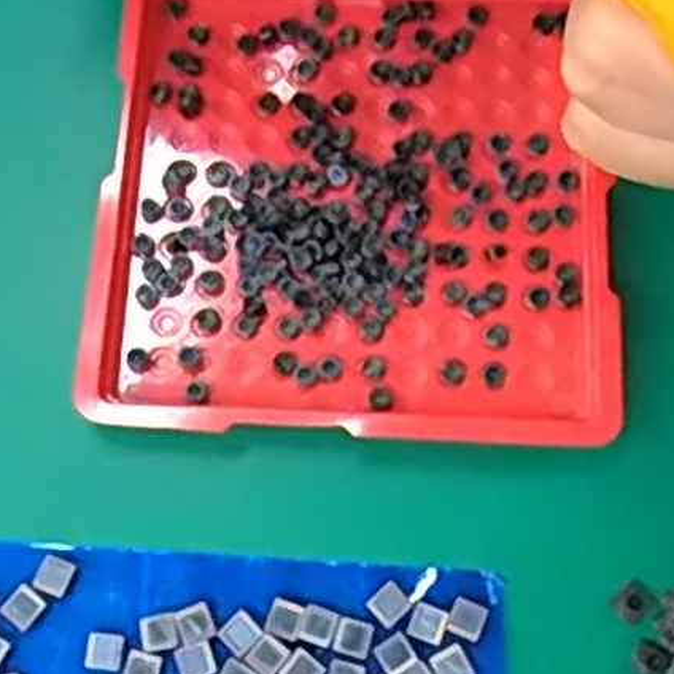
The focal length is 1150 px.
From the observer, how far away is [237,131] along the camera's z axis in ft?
0.770

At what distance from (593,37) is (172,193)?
0.100 meters

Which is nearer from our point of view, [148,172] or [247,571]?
[247,571]

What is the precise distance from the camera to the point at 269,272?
224 millimetres

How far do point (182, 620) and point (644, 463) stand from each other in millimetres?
91

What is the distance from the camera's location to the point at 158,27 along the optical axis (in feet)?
0.794

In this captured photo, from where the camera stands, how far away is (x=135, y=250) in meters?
0.226

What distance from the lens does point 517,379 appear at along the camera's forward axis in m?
0.219

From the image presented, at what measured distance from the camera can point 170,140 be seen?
0.768 ft

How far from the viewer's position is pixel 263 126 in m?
0.235

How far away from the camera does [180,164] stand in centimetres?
23.3

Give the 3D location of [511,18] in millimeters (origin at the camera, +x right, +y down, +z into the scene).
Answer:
(37, -67, 240)

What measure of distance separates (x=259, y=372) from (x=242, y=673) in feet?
0.180

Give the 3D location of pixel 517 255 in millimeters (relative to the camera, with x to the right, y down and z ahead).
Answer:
(36, -16, 225)

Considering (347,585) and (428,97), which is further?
(428,97)

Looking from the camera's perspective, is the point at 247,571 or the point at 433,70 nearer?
the point at 247,571

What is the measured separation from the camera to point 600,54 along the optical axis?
0.159 m

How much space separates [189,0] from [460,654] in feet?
0.470

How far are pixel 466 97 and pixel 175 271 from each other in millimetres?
70

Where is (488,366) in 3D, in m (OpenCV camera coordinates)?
(0.029, 0.006, 0.220)
